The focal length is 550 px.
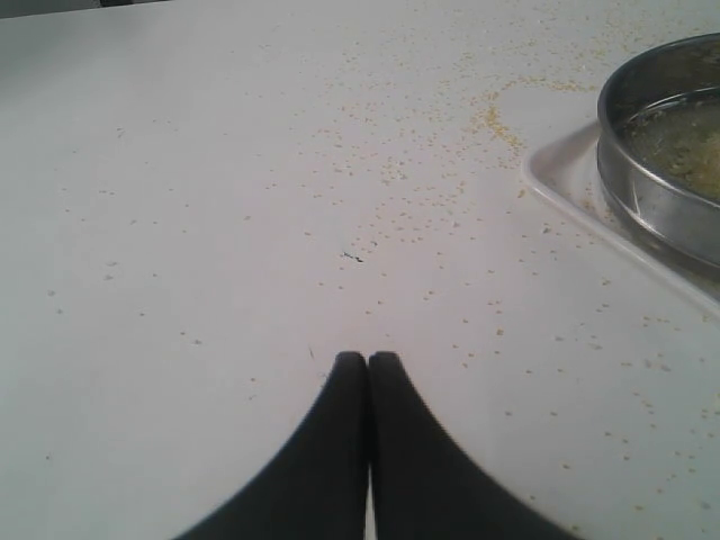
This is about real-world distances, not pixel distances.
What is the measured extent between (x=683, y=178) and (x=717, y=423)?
0.487ft

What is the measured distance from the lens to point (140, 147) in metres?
0.438

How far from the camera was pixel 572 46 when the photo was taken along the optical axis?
0.482m

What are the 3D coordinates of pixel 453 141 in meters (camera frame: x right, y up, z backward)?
(0.069, 0.075, -0.400)

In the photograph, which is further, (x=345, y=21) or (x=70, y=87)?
(x=345, y=21)

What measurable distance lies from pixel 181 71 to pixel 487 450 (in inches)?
17.45

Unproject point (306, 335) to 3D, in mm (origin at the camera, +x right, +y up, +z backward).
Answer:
(-27, -47, -289)

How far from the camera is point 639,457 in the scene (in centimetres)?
22.8

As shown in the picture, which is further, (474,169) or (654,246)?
(474,169)

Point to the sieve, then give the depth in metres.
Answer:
(647, 191), 0.275 metres

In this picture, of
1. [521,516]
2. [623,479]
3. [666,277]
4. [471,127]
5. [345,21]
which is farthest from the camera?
[345,21]

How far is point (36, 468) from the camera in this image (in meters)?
0.251

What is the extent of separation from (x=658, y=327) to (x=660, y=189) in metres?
0.066

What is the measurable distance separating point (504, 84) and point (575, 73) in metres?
0.058

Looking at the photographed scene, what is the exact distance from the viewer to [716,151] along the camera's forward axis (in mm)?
334

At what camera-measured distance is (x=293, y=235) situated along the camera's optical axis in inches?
13.63

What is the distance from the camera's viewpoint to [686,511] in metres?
0.212

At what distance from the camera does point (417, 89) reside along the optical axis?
458mm
